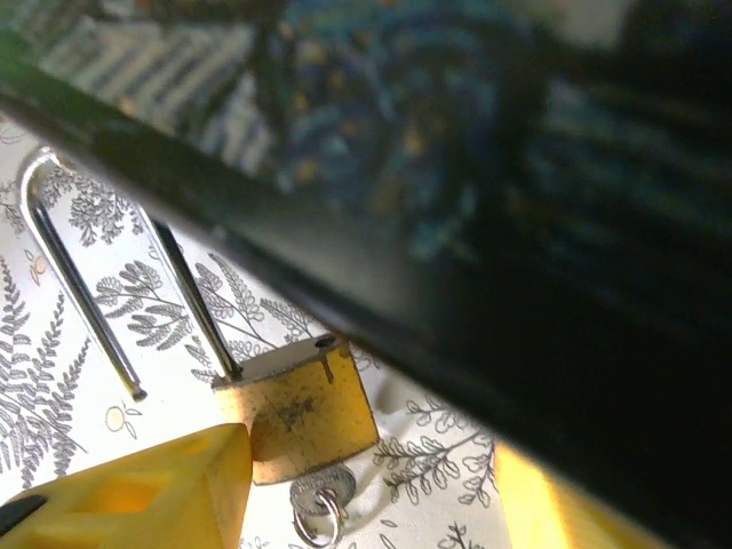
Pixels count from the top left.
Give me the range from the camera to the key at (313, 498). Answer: It's about 11.0 centimeters away.
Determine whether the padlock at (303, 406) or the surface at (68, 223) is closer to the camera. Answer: Going with the padlock at (303, 406).
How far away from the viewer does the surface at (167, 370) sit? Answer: It's about 13.7 centimeters away.
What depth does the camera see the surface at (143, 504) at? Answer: It's 7.4 centimeters away.
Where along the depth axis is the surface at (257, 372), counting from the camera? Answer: It's 9.2 centimeters away.
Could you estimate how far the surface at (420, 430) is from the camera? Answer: 10.3 centimeters.
